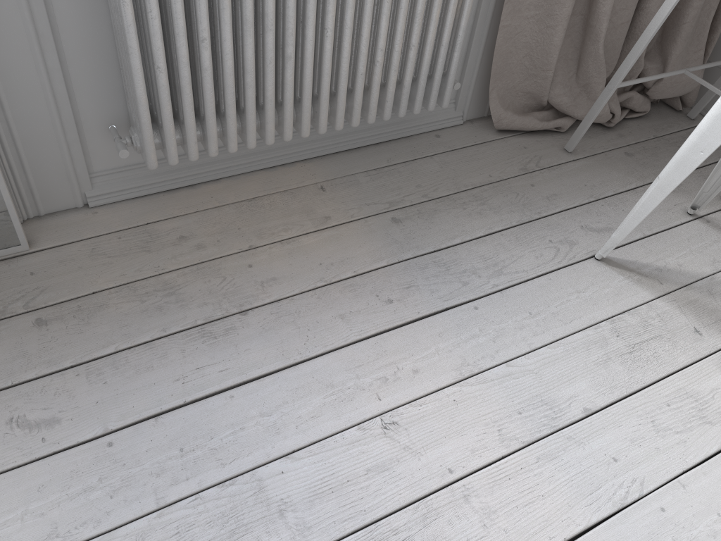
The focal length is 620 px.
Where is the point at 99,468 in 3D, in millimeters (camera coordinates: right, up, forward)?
(-446, -341, 1067)

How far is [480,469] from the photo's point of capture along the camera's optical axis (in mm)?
1148

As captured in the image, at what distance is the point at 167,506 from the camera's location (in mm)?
1034

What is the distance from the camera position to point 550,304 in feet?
4.75

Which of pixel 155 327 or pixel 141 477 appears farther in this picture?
pixel 155 327

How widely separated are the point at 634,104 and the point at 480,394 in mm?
1299

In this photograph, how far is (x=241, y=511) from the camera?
1040 millimetres

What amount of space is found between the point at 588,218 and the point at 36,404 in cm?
138

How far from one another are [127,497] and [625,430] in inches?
36.7

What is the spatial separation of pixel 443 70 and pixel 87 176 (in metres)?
0.95

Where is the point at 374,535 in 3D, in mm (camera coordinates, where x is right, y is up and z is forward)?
(24, -442, 1035)

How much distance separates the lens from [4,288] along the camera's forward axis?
1.32 meters

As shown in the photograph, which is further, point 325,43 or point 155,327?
point 325,43

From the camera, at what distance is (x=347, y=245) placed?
1.52 meters

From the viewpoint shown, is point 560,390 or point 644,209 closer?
point 560,390

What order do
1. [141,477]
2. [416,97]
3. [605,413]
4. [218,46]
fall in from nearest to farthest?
[141,477] → [605,413] → [218,46] → [416,97]

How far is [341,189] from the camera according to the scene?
65.6 inches

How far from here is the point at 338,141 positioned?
5.82ft

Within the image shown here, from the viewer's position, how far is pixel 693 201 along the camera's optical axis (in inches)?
67.1

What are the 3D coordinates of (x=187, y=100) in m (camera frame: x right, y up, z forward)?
(-0.37, 0.36, 1.34)

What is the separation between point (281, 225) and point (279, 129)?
24 centimetres

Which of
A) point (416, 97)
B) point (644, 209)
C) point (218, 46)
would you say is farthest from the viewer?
point (416, 97)

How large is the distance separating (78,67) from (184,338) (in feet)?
2.02
